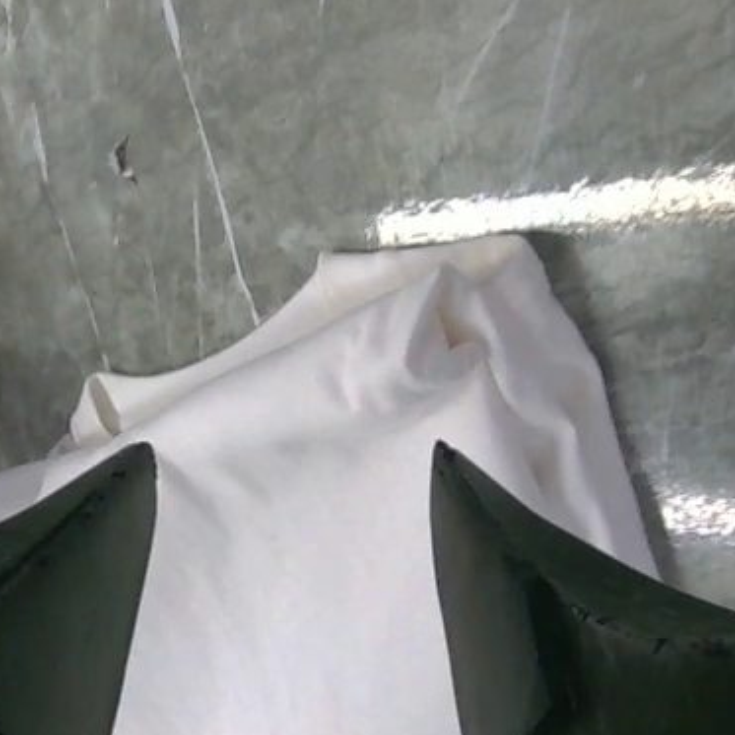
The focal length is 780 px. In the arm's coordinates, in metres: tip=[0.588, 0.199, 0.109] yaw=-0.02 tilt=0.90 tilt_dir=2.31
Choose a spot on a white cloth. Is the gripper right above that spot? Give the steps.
White cloth: pixel (440, 361)
Where the gripper would land: (449, 395)
Gap right in the image ≈ 0.001 m
Gap up in the image ≈ 0.010 m
Image right, in the arm's axes = (cos(yaw), sin(yaw)) = (cos(-0.02), sin(-0.02)) = (1.000, -0.020)
Image up, in the arm's axes = (-sin(yaw), cos(yaw)) = (0.020, 1.000)
Move = gap right * image right + gap up * image up = 0.001 * (1.000, -0.020) + 0.010 * (0.020, 1.000) = (0.001, 0.010) m
Target = tip + move = (0.588, 0.199) + (0.001, 0.010) = (0.589, 0.209) m
Distance to move = sqrt(0.001^2 + 0.010^2) = 0.010 m
Lined up (within 0.02 m)? 0.010 < 0.02, so yes
